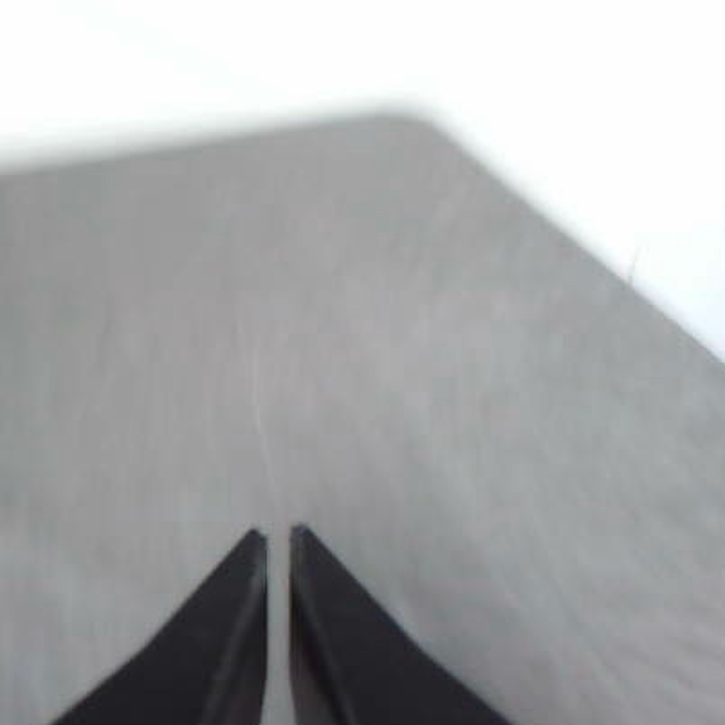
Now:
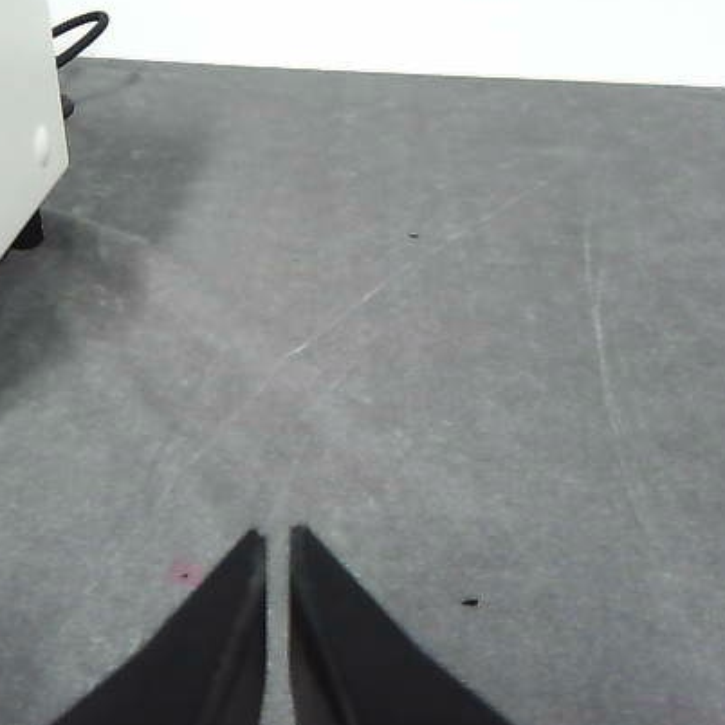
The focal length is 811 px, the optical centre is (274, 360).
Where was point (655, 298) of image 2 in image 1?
[307, 366]
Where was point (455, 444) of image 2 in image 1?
[176, 556]
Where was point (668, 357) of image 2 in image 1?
[319, 424]
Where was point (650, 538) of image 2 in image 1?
hidden
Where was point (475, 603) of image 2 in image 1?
hidden
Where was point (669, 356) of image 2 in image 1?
[321, 421]
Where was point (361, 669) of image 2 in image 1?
on the gripper
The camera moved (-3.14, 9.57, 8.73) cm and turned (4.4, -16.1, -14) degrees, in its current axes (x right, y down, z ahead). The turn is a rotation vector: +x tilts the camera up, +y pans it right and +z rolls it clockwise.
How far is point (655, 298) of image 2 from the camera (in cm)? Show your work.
Same point in image 1: (307, 366)
Lens distortion: small
With the camera's turn undone = (307, 366) rotated by (-4.4, 16.1, 14) degrees = (532, 467)
Shift in y = 467 - 298 = 169 px
Pixels from centre = 467 - 360 = 107 px
Depth = (focal length * move down - pixels from centre * move ahead) / shift = (811 * 9.57 - 107 * 8.73) / 169 = (7761.27 - 934.11) / 169 = 6827.16 / 169 = 40.4 cm
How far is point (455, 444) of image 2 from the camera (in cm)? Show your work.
Same point in image 1: (176, 556)
Lens distortion: small
With the camera's turn undone = (176, 556) rotated by (-4.4, 16.1, 14) degrees = (350, 620)
Shift in y = 620 - 444 = 176 px
Pixels from centre = 620 - 360 = 260 px
Depth = (focal length * move down - pixels from centre * move ahead) / shift = (811 * 9.57 - 260 * 8.73) / 176 = (7761.27 - 2269.8) / 176 = 5491.47 / 176 = 31.2 cm
